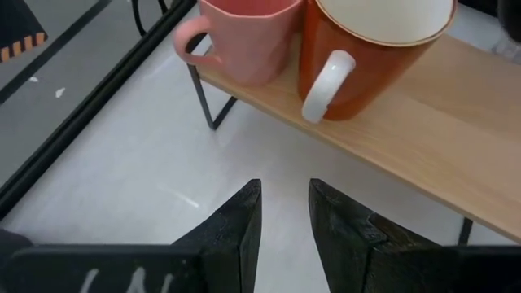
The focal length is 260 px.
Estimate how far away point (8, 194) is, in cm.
37.0
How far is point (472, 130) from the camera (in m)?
0.27
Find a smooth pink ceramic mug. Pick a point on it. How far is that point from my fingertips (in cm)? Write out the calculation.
Where the fingertips would meet: pixel (287, 195), depth ≈ 11.0 cm
Smooth pink ceramic mug: pixel (250, 25), depth ≈ 18.7 cm
Forward = object depth - fingertip depth = 18.7 - 11.0 = 7.7 cm
Right of the fingertips ≈ -1.9 cm
Down from the fingertips ≈ -10.7 cm
Total distance = √(forward² + right² + down²) = √(7.7² + (-1.9)² + (-10.7)²) = 13.3 cm
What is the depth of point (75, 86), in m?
1.46
